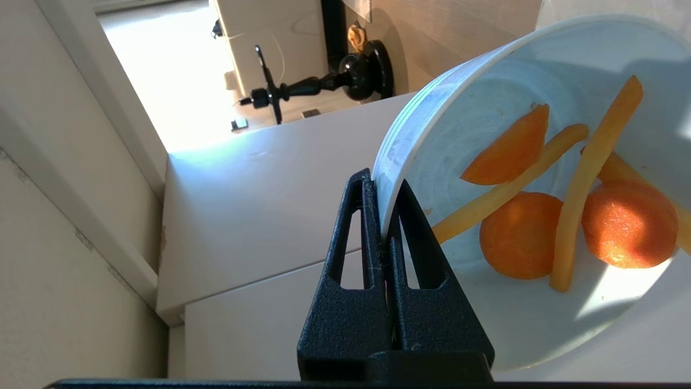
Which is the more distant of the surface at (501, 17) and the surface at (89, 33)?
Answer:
Ranking the surface at (501, 17) and the surface at (89, 33) by depth, the farther comes out as the surface at (501, 17).
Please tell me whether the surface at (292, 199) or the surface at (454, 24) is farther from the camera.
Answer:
Between the surface at (292, 199) and the surface at (454, 24), the one lying at greater depth is the surface at (454, 24).
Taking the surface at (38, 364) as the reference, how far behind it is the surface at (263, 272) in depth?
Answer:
Seen from the camera, the surface at (263, 272) lies further off than the surface at (38, 364) by about 0.188 m.
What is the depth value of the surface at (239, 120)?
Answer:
The range from the camera to the surface at (239, 120) is 1.717 m.
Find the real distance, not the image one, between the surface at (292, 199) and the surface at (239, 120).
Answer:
A straight line from the surface at (292, 199) to the surface at (239, 120) would be 1.322 m long.
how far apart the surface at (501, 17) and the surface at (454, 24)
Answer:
Between the surface at (501, 17) and the surface at (454, 24), the distance is 0.215 m.
